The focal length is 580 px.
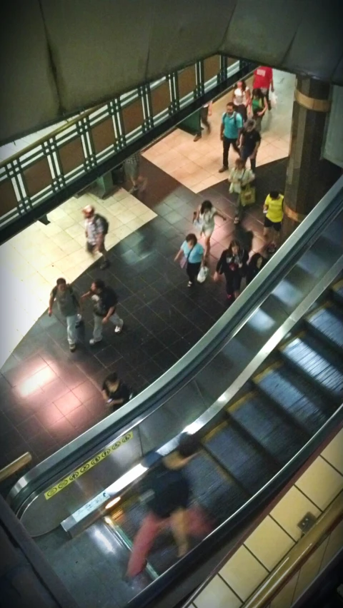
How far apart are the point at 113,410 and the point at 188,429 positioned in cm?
160

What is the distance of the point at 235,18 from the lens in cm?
445

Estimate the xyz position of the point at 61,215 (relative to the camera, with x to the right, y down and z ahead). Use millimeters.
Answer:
(-1868, -1503, 9812)

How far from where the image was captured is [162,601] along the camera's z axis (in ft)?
11.8

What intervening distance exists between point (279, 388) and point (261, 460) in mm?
666

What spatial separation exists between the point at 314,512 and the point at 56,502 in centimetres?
250

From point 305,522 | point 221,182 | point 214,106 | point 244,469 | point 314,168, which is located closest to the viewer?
point 305,522

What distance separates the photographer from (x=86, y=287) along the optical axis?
855 cm

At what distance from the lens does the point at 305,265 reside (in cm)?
588

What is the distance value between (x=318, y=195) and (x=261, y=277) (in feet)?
9.13

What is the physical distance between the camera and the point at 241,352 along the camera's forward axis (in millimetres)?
5641

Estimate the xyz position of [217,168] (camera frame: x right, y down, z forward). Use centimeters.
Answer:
(84, -249, 1052)

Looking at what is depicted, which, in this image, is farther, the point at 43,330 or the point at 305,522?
the point at 43,330

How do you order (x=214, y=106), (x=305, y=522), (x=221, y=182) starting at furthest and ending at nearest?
(x=214, y=106), (x=221, y=182), (x=305, y=522)

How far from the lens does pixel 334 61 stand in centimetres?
434

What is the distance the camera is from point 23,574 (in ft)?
6.54

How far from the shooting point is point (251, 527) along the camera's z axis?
3746mm

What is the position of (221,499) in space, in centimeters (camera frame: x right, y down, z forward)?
(44, 172, 506)

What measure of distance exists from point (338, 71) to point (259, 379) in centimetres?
269

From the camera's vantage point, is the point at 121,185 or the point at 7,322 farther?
the point at 121,185

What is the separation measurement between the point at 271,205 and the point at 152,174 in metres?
3.14

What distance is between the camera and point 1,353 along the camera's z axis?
7.77m
